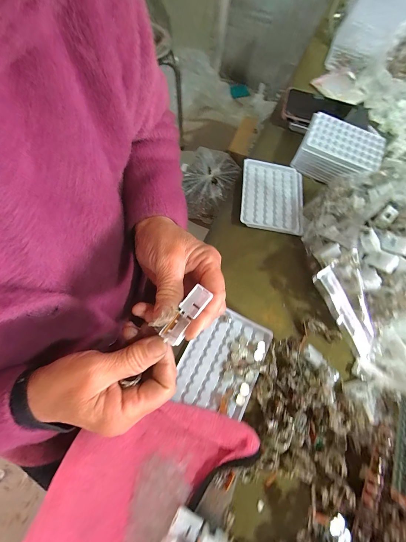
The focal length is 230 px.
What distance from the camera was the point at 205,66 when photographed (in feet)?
4.89

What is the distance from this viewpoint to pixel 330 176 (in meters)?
0.42

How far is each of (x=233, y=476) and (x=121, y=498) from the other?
0.374 feet

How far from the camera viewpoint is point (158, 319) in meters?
0.20

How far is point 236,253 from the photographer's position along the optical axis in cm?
36.3

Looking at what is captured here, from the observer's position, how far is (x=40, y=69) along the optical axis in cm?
13.3

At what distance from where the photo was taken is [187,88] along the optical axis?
1.48 metres

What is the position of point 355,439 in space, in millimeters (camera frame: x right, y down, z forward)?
(178, 196, 272)

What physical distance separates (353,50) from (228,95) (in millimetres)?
1215

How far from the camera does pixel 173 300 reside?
0.693ft

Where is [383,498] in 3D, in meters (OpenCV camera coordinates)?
(0.181, 0.227, 0.233)

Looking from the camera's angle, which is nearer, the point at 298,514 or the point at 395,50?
the point at 298,514

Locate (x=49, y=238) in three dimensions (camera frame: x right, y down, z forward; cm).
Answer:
(-12.1, -2.6, 18.3)

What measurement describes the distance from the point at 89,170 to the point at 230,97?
6.125 ft

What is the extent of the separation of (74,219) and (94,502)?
0.899 feet

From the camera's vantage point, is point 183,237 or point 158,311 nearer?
point 158,311

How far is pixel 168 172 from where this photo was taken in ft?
0.97

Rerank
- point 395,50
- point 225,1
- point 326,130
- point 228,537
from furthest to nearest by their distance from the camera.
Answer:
1. point 225,1
2. point 395,50
3. point 326,130
4. point 228,537

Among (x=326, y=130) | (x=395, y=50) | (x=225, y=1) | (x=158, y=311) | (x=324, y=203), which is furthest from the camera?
(x=225, y=1)

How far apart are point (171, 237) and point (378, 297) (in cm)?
26.4

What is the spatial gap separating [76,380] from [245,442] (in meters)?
0.19

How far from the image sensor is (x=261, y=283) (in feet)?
1.14

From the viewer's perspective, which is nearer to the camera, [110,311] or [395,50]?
[110,311]
